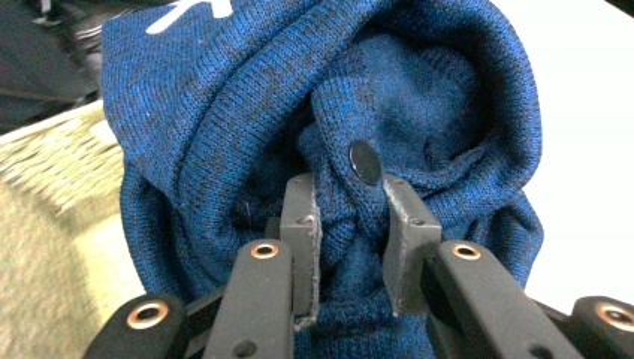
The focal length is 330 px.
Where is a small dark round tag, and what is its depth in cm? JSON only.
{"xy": [365, 162], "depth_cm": 8.9}
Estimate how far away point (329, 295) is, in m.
0.092
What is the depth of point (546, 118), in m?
0.407
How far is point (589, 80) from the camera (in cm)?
43.6
